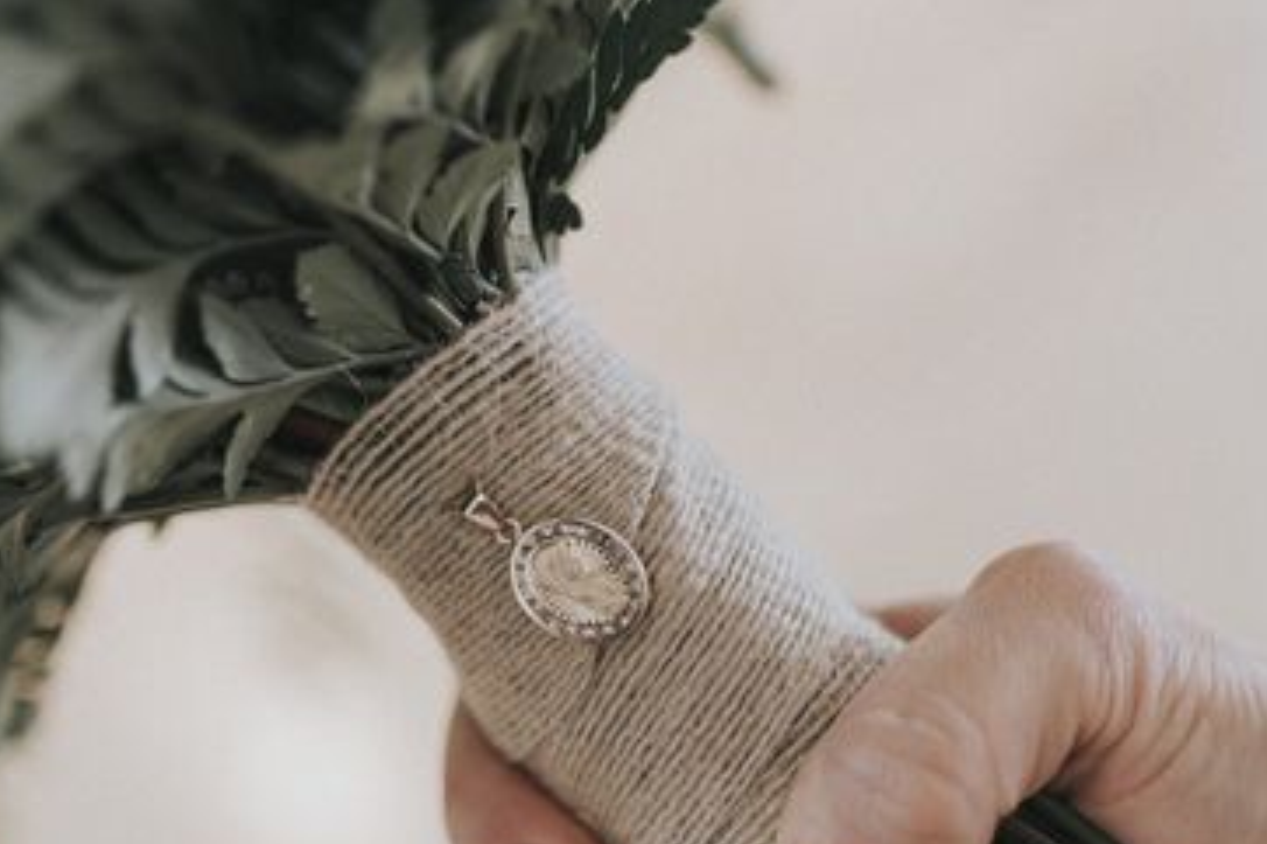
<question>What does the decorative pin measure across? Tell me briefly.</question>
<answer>Something like 0.016 meters.</answer>
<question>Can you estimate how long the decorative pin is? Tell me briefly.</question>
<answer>0.028 meters end to end.</answer>
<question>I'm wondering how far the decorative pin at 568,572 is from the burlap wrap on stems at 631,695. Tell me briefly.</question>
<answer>Around 0.025 meters.</answer>
